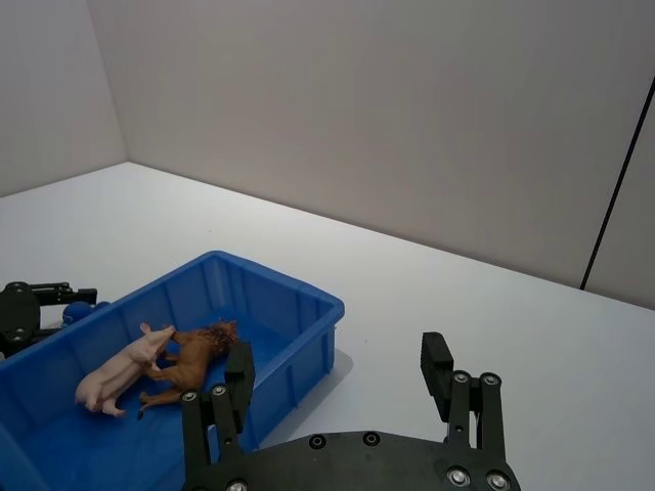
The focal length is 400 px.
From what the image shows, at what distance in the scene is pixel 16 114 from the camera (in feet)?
2.46

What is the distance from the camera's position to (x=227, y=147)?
0.74 m

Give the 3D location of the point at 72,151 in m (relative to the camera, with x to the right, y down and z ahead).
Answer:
(-0.538, -0.200, 0.848)

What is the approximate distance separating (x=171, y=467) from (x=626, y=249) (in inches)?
19.06

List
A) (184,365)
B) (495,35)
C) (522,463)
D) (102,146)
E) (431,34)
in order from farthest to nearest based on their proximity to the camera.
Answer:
(102,146) → (431,34) → (495,35) → (184,365) → (522,463)

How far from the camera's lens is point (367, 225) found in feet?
2.08

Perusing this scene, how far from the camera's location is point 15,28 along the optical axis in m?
0.71

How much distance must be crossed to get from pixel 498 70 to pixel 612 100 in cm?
11.5

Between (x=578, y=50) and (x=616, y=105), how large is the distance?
66 millimetres

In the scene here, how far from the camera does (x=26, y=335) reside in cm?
34.7

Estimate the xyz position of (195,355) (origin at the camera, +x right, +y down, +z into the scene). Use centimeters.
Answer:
(-11.7, 9.9, 36.3)

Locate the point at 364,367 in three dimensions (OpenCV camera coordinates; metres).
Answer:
(0.037, 0.117, 0.385)

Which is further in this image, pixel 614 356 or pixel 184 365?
pixel 614 356

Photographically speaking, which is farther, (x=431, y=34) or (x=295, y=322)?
(x=431, y=34)

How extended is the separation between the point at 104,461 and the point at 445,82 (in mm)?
509

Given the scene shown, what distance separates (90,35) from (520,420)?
0.98 meters

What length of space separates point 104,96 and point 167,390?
75.9cm

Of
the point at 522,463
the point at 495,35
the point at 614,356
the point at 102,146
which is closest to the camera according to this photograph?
the point at 522,463

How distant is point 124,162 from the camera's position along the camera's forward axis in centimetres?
94.6

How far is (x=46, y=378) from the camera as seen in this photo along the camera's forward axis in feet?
1.06

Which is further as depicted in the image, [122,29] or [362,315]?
[122,29]

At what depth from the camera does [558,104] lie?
1.382 ft

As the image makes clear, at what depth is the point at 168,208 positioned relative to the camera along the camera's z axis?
2.361 ft
